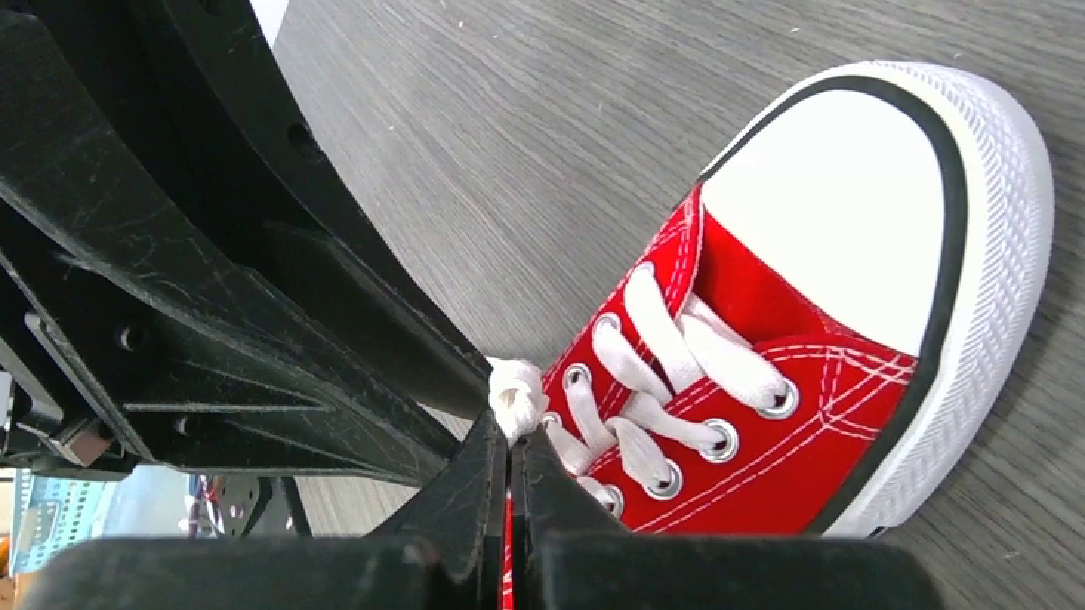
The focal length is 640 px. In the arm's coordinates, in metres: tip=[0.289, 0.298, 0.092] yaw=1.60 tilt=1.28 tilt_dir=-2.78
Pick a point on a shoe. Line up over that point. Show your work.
Shoe: pixel (761, 400)
Spot straight below the gripper: (582, 439)
Gap right in the picture ≈ 0.047 m
Gap up in the picture ≈ 0.004 m
Picture right, in the arm's axes = (cos(yaw), sin(yaw)) = (cos(1.60), sin(1.60)) = (-0.029, 1.000)
Picture up, in the arm's axes = (-sin(yaw), cos(yaw)) = (-1.000, -0.029)
Move = gap right · picture right + gap up · picture up = 0.047 · (-0.029, 1.000) + 0.004 · (-1.000, -0.029) = (-0.005, 0.047) m
New position = tip + move = (0.289, 0.298) + (-0.005, 0.047) = (0.284, 0.345) m
Length of the move = √((-0.005)² + 0.047²) = 0.047 m
Lined up already (within 0.02 m)? 0.047 ≥ 0.02, so no
